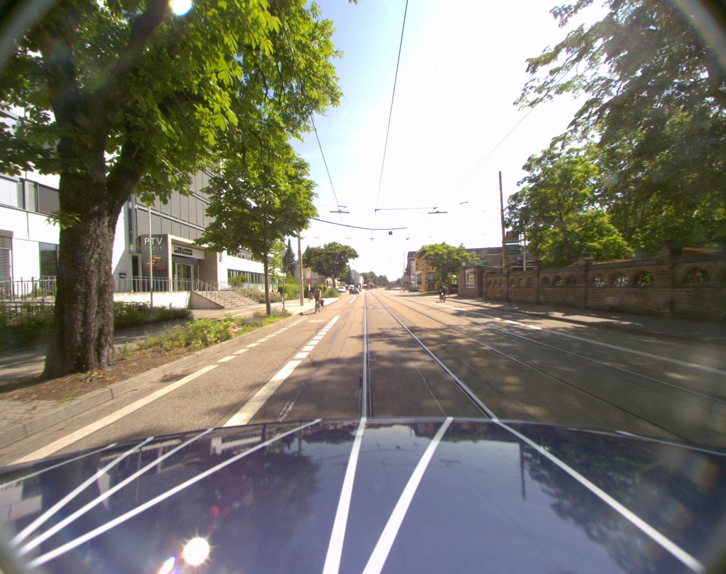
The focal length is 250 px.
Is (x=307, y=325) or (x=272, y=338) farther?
(x=307, y=325)

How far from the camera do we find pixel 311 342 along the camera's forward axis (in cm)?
816

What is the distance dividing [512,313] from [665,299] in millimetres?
6044

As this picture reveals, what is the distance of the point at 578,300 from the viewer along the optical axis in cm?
1310

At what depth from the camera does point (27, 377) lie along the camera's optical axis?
197 inches

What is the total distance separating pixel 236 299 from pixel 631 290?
25.3 m

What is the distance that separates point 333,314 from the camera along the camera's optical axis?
52.2 ft

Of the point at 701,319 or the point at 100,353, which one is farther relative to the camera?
the point at 701,319

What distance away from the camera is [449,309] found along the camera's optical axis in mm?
17471

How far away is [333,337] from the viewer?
8.81 m

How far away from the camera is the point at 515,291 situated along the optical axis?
743 inches

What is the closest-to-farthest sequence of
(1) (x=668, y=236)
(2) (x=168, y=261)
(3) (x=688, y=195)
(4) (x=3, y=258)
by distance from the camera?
(3) (x=688, y=195) < (4) (x=3, y=258) < (2) (x=168, y=261) < (1) (x=668, y=236)

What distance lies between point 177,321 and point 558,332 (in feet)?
53.2

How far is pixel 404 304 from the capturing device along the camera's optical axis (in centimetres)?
2259

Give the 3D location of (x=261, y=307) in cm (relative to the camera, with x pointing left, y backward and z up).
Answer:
(869, -2152, -144)

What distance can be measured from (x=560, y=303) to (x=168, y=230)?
28.9m

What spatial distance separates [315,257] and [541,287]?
109ft

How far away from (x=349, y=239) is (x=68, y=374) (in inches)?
732

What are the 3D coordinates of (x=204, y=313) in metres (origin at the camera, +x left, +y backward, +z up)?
(10.28, -16.42, -1.54)

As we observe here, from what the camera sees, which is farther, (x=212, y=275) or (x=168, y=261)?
(x=212, y=275)

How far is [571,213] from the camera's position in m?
17.1

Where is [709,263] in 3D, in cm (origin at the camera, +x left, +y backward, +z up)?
(-1106, -817, 84)

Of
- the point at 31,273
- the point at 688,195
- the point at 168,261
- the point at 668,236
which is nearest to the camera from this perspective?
the point at 688,195
